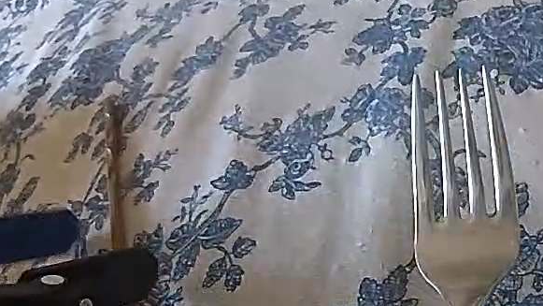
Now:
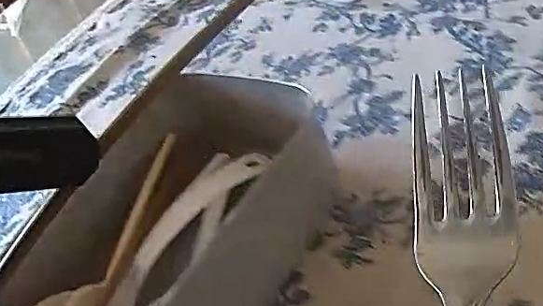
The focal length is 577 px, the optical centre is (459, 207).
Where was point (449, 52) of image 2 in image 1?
[62, 9]
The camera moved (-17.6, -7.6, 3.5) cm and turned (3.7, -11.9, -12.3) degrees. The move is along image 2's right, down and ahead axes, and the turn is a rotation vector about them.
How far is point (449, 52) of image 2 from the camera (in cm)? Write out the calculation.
Same point in image 1: (62, 9)
Lens distortion: too large to triangulate
Estimated depth ≈ 36.0 cm
